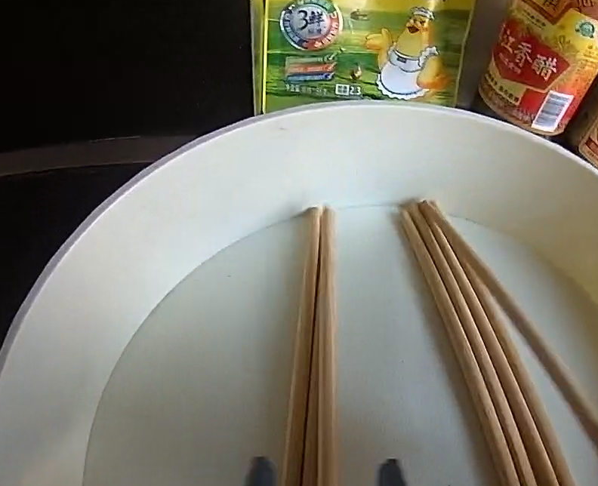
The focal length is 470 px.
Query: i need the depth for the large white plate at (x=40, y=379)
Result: 12.9cm
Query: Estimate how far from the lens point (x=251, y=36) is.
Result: 22.2cm
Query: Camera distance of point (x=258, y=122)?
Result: 17.3cm
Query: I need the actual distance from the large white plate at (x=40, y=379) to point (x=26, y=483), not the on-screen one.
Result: 3.4cm
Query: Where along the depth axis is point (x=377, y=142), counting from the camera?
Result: 19.5cm
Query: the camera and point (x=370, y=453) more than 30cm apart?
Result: No
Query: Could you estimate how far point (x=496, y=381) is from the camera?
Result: 16.8cm
